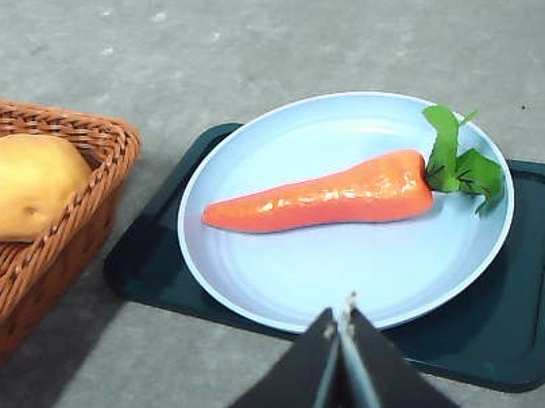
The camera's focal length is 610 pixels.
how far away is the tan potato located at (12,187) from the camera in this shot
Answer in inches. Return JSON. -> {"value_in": 14.5}
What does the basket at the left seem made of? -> Woven wicker
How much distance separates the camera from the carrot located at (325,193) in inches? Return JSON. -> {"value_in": 14.0}
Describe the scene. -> An orange carrot with green leaves lies on a pale blue plate, which sits on a dark tray. To the left is a brown woven basket holding a rounded yellow-tan item. Everything rests on a grey surface, and the gripper tips show at the bottom.
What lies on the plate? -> Carrot
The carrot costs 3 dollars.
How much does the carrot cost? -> The carrot costs 3 dollars.
